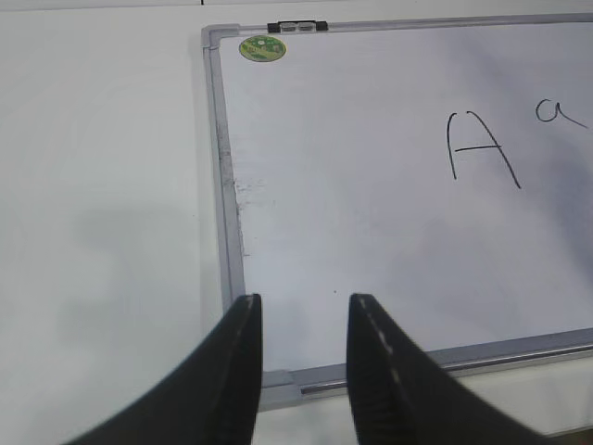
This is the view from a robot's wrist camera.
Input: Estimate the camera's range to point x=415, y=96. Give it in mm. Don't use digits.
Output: four hundred ninety-nine millimetres
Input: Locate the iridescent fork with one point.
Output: no iridescent fork visible
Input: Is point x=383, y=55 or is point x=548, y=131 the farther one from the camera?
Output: point x=383, y=55
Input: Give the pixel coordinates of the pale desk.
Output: x=103, y=232
